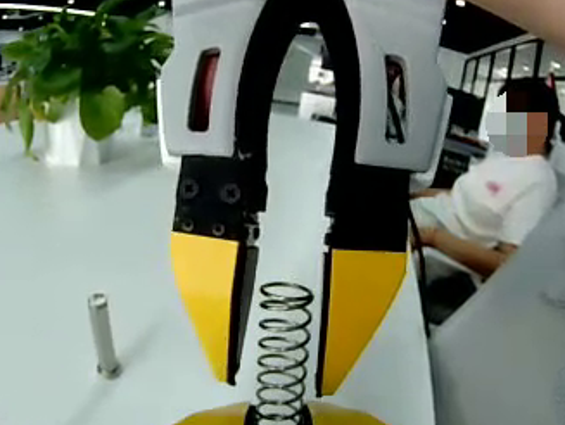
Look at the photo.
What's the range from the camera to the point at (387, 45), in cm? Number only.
9.2
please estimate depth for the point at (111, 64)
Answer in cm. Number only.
48.5
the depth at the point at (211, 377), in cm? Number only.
21.6
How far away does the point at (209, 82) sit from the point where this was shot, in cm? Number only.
10.1
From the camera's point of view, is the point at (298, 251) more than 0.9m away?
No.
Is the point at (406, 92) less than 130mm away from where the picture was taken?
Yes.
